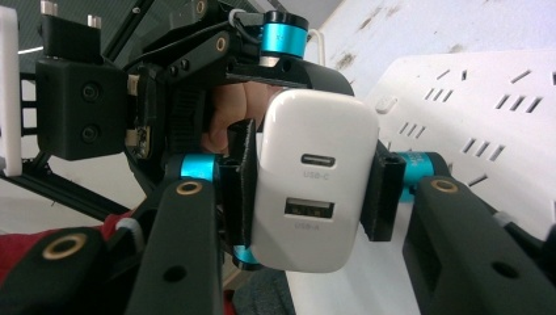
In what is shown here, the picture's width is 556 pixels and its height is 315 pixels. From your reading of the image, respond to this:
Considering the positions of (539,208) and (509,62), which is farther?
(509,62)

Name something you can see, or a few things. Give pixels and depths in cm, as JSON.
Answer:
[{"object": "white charger", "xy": [315, 179], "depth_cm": 8.6}]

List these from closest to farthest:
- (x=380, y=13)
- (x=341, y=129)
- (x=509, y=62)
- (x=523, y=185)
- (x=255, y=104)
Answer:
1. (x=341, y=129)
2. (x=523, y=185)
3. (x=509, y=62)
4. (x=255, y=104)
5. (x=380, y=13)

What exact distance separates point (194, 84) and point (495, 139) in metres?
0.140

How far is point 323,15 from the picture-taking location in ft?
1.793

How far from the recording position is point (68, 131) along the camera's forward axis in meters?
0.126

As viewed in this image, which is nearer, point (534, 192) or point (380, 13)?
point (534, 192)

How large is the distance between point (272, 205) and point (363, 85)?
0.236 m

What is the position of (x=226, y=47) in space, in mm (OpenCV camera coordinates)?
(-19, -41, 106)

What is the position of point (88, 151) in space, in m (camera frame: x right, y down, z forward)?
(-0.090, -0.003, 0.135)

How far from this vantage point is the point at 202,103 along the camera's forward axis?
0.159m

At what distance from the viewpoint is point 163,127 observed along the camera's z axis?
5.78 inches

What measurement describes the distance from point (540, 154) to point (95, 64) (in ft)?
0.635

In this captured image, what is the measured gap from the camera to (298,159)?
0.084 meters

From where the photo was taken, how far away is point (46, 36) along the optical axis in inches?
4.71

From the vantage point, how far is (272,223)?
0.293 feet

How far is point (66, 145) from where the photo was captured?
12.6 centimetres

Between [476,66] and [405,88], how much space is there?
42 mm
